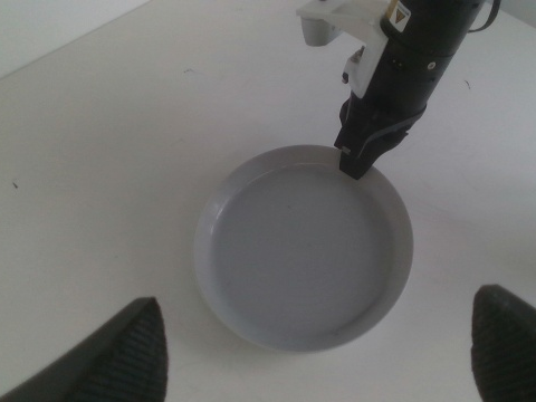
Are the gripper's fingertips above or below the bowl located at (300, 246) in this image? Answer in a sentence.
In the image, the gripper's fingertips are below the bowl located at (300, 246).
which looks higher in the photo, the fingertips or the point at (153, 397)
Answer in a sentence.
In the photo, the fingertips appear higher than the point at (153, 397).
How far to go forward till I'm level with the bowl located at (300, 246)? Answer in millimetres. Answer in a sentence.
In the pointing direction, the distance still to close between the jaws and the bowl located at (300, 246) is 325 mm.
